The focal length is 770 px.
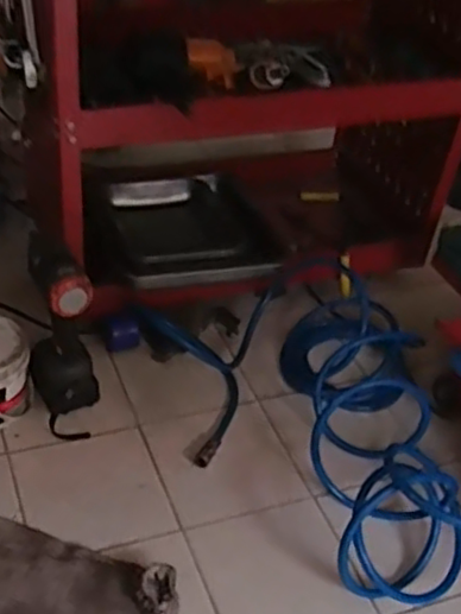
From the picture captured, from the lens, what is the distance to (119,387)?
1196mm

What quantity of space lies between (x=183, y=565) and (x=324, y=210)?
78.6cm

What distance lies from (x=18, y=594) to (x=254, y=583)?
29.7cm

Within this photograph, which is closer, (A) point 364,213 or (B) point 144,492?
(B) point 144,492

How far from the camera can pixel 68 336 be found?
43.27 inches

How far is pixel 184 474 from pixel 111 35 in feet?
2.41

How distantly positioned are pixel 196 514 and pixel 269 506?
4.10 inches

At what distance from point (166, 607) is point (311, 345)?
1.741ft

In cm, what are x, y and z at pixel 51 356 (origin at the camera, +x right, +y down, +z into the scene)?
(-26.3, 7.5, 112.0)

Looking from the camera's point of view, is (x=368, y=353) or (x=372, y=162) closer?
(x=368, y=353)

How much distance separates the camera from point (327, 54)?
1293 millimetres

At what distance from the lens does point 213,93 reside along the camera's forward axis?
3.728ft

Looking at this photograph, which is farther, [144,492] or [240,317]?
[240,317]

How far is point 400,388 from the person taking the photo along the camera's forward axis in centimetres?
119.1

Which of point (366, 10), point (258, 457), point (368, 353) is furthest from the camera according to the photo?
point (366, 10)

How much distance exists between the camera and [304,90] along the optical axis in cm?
116.7

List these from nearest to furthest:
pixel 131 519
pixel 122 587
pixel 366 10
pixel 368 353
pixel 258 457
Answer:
pixel 122 587 → pixel 131 519 → pixel 258 457 → pixel 368 353 → pixel 366 10

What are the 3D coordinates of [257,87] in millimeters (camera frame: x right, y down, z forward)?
(33, -288, 1074)

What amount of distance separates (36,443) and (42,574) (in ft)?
0.75

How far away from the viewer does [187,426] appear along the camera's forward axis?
3.803ft

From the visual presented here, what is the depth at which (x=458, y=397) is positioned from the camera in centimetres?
123.1

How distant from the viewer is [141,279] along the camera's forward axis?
1197mm

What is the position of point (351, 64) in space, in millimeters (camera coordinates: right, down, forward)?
(186, -373, 1277)
